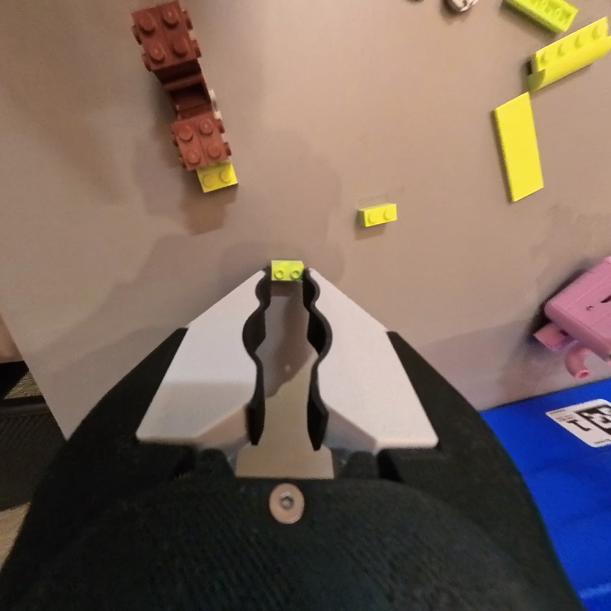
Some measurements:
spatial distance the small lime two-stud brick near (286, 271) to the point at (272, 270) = 0.3 inches.
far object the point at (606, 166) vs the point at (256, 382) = The point at (606, 166).
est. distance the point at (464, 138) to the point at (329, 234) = 3.2 inches.
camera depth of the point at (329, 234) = 6.3 inches.
